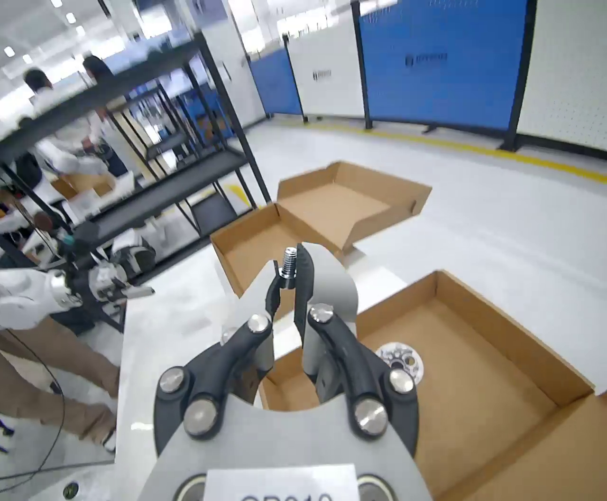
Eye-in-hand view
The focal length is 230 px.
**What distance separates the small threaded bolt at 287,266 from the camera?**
122 mm.

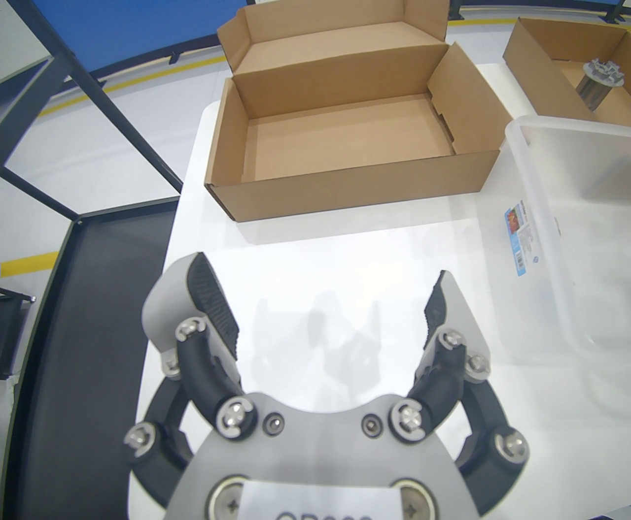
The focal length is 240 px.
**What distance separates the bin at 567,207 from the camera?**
247 mm.

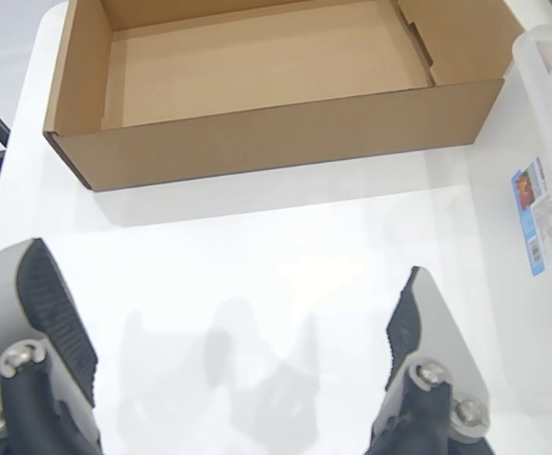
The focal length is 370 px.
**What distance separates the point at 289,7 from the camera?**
380 mm.

